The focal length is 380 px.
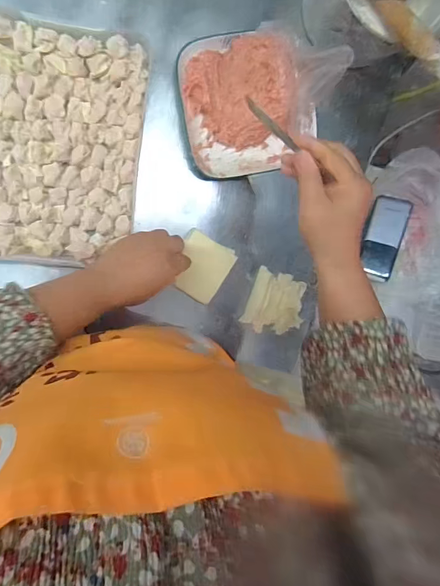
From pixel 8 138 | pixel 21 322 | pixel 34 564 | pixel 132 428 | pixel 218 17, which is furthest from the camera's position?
pixel 218 17

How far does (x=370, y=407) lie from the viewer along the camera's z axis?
36.2 cm

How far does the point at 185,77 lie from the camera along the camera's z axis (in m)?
0.467

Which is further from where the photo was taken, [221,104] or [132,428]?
[221,104]

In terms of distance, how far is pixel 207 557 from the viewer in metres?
0.189

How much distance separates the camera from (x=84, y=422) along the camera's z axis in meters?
0.211

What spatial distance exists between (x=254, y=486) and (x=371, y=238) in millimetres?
489

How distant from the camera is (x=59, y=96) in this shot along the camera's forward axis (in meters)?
0.438

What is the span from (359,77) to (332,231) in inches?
13.27

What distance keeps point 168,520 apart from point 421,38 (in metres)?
0.509

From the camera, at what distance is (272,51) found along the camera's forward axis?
0.457 meters

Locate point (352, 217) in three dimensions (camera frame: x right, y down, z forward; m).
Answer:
(0.116, -0.070, 0.349)

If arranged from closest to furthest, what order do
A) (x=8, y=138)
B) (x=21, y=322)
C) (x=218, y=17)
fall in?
(x=21, y=322)
(x=8, y=138)
(x=218, y=17)

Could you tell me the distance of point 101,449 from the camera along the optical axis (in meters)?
0.201

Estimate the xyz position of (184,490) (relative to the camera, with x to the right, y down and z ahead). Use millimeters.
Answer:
(-20, 97, 201)

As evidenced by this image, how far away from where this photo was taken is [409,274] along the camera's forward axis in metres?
0.637

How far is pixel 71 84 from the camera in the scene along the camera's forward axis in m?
0.439

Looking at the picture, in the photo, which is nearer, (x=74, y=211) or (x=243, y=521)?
(x=243, y=521)

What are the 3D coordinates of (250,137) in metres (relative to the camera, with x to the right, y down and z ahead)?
(0.039, -0.217, 0.507)

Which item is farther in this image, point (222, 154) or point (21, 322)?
point (222, 154)

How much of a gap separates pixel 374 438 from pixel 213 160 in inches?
14.83

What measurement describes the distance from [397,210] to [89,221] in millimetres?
454

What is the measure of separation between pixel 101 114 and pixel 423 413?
477 millimetres
